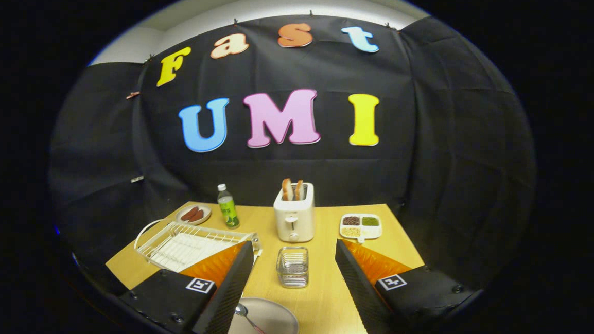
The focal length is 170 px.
Q: Say which is more distant from the camera: the spot at pixel (303, 82) or the dish rack at (188, 246). Tell me briefly.
A: The spot at pixel (303, 82), I'd say.
Q: Who's closer to the camera, the spot at pixel (310, 182) or the spot at pixel (351, 224)? Answer in a sentence.
A: I'd say the spot at pixel (351, 224).
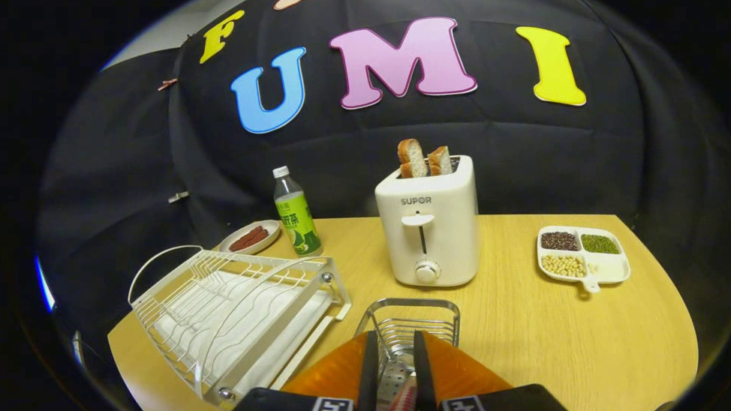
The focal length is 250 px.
Q: Say which is more distant from the camera: the spot at pixel (334, 256) or the wooden table at (571, 334). Tell me briefly.
A: The spot at pixel (334, 256), I'd say.
Q: Who's closer to the camera, the spot at pixel (554, 250) or the spot at pixel (568, 268)? Answer in a sentence.
A: I'd say the spot at pixel (568, 268).
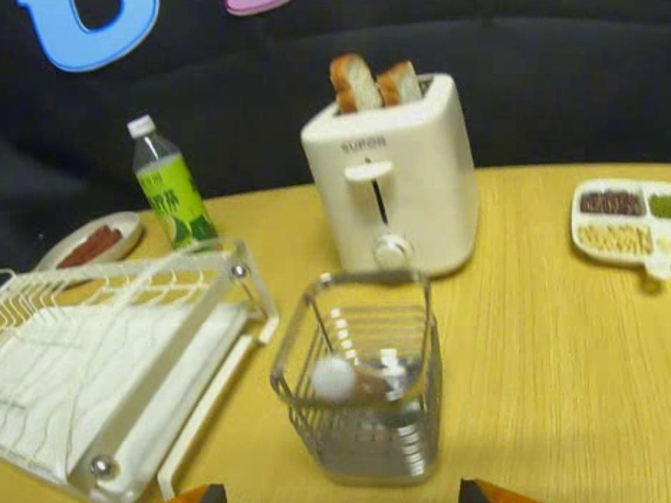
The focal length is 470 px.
Q: Say which is more distant from the camera: the white dish rack at (88, 367) or the small dish at (94, 242). Tell me briefly.
A: The small dish, I'd say.
Q: Who's closer to the camera, the wooden table at (648, 421) or the divided snack tray at (651, 223)? Answer in a sentence.
A: I'd say the wooden table.
